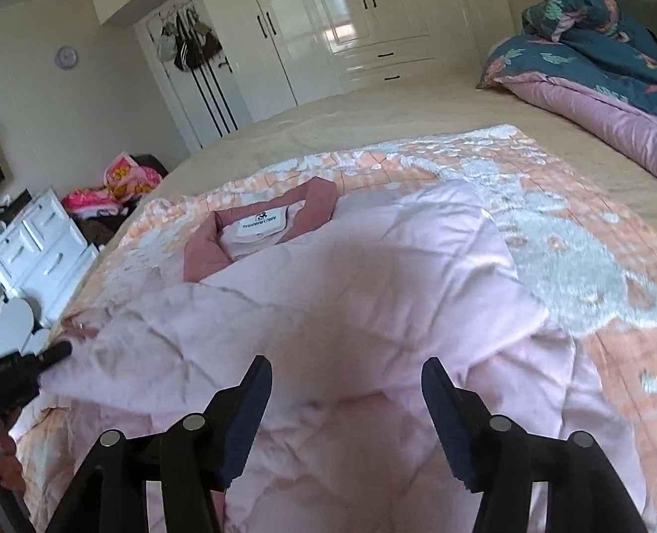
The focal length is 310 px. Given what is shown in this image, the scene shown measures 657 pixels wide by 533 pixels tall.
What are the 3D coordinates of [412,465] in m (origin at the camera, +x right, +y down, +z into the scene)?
(0.045, 0.110, 0.137)

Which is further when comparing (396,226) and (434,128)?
(434,128)

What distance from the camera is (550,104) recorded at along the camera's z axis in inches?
21.22

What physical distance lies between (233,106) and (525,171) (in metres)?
3.011

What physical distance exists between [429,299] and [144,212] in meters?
0.702

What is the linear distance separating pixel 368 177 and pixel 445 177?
0.124m

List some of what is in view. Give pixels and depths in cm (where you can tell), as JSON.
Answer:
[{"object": "pale pink quilted jacket", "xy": [350, 309]}, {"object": "orange-and-white bear-pattern blanket", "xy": [597, 269], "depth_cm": 20.3}]

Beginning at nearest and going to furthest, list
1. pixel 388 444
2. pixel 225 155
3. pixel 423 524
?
1. pixel 423 524
2. pixel 388 444
3. pixel 225 155

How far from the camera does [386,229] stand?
0.243m

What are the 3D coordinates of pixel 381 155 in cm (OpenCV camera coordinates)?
(9.0, -19.3, 49.7)

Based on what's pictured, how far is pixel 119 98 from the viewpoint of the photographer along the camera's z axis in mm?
1911

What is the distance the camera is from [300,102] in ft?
7.318

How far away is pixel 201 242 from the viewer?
1.313 feet

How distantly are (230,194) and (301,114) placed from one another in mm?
778

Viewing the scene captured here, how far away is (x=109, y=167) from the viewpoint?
1.782 meters

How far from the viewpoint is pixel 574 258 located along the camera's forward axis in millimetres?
225

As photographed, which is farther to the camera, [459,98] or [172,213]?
[459,98]

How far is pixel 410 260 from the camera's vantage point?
0.712 ft
